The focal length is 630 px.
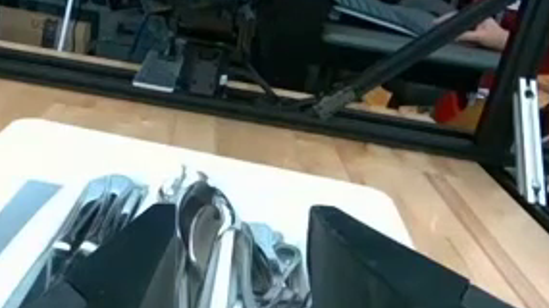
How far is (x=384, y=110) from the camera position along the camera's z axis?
88.4 cm

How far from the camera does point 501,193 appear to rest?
725mm

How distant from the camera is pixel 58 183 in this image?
19.49 inches

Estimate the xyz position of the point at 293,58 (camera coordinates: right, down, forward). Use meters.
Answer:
(0.030, -0.168, 1.115)

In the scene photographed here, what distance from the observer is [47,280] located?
364 millimetres

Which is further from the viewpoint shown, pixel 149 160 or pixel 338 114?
pixel 338 114

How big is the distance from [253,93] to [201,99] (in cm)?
8.3

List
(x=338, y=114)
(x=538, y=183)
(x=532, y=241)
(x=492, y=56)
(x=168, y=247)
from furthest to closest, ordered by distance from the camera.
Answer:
(x=492, y=56) > (x=338, y=114) > (x=538, y=183) > (x=532, y=241) > (x=168, y=247)

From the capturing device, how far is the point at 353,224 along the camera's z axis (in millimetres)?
102

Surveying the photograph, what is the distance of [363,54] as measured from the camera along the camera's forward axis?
113.7 centimetres

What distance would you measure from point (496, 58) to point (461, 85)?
7.2 centimetres

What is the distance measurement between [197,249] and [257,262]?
4.0 centimetres

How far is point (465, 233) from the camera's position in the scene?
0.602m

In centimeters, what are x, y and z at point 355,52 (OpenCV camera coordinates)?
(13.8, -17.9, 113.4)

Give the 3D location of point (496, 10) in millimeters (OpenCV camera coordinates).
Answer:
(248, -165, 755)

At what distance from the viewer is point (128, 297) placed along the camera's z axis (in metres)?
0.070

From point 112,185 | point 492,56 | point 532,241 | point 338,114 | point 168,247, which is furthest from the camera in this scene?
point 492,56

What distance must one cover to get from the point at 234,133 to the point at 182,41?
0.139m

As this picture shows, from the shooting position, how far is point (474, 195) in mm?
700

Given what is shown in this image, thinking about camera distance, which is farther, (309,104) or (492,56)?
(492,56)

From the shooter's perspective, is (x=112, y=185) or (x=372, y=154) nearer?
(x=112, y=185)

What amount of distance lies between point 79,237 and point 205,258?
0.301 ft

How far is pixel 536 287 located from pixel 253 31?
397 millimetres
